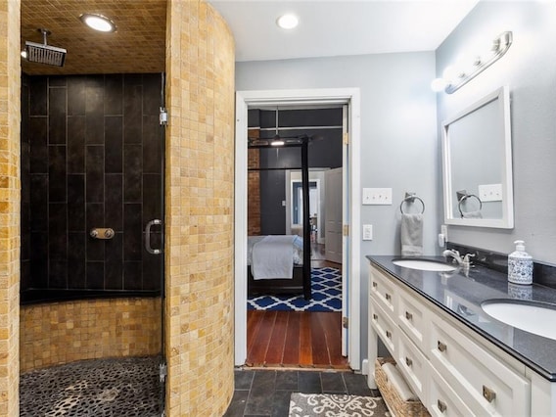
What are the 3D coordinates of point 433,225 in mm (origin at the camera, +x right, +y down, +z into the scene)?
(1169, 128, 1961)

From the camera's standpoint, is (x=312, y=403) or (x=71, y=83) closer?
(x=312, y=403)

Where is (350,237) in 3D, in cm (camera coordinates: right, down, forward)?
(57, 22, 204)

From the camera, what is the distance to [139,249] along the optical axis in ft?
7.57

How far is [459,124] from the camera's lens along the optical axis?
172 cm

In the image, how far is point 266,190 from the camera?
222 inches

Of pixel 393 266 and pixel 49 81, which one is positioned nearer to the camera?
pixel 393 266

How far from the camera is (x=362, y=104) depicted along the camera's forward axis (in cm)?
201

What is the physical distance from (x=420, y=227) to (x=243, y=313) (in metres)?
1.48

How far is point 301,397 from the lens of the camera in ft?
5.58

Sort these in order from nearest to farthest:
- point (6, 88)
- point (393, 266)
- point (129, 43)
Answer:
point (6, 88) < point (393, 266) < point (129, 43)

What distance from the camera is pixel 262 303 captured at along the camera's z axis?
3.37 m

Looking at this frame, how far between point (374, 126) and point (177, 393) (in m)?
2.11

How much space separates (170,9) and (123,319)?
7.21ft

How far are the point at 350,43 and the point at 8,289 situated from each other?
2.36 meters

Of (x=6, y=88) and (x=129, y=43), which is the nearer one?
(x=6, y=88)

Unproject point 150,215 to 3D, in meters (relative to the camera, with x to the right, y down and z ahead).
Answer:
(-1.10, 0.06, 2.31)

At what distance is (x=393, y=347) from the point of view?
141 cm

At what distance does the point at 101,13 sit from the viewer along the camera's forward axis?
1569 millimetres

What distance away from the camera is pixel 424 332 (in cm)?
108

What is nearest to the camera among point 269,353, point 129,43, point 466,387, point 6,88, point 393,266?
point 466,387

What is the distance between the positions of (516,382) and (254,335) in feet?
7.28

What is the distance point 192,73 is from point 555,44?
1667 millimetres
